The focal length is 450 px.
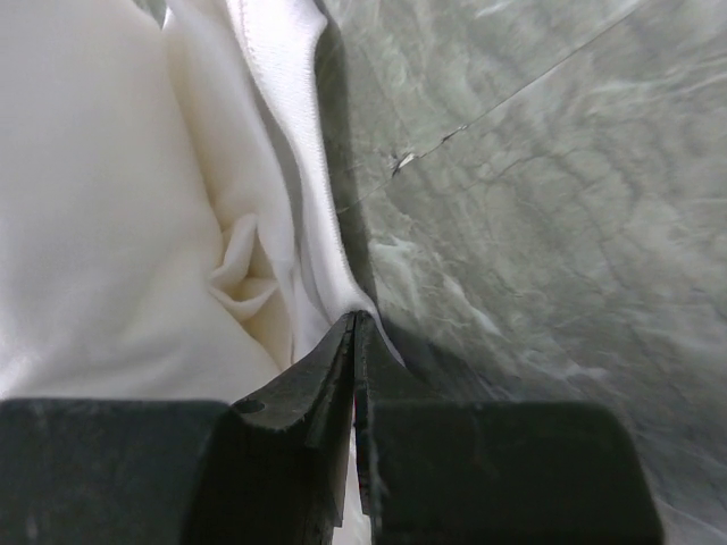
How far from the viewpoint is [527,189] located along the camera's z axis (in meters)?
0.078

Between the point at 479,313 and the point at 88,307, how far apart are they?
10.6 cm

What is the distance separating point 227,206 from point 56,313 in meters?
0.065

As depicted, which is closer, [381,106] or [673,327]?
[673,327]

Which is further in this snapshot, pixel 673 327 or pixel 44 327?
pixel 44 327

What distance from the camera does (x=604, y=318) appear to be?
0.076m

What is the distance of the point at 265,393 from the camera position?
3.29 inches

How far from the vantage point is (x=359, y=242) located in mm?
134

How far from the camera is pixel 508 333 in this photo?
0.097 metres

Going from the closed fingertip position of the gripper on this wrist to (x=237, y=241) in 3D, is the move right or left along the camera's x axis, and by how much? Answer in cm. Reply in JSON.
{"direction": "left", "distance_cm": 4.3}

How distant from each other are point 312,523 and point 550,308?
0.185ft

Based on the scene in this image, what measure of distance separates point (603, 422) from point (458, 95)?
0.065m

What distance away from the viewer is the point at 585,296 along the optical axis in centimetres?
7.8

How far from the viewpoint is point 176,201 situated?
0.149 meters

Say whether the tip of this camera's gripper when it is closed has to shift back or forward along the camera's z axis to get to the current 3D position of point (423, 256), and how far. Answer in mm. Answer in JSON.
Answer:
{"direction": "back", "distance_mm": 38}

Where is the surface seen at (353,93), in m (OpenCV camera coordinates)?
(-0.005, -0.043, 0.108)

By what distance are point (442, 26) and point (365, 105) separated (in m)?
0.031

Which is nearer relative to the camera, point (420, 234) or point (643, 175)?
point (643, 175)

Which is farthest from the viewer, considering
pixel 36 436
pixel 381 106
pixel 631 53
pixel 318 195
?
pixel 318 195

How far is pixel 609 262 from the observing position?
7.1 centimetres

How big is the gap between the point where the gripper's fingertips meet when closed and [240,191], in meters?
0.062

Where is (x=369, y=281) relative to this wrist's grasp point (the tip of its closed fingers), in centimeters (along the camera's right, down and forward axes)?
(0.4, -1.5, -1.0)

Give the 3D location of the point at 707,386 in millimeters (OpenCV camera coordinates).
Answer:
(51, 18, 67)

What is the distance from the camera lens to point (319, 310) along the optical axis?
156 mm

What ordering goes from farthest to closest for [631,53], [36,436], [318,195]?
[318,195] → [631,53] → [36,436]

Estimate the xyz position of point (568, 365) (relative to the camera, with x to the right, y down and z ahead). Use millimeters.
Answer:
(38, 19, 87)

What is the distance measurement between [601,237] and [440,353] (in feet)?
0.204
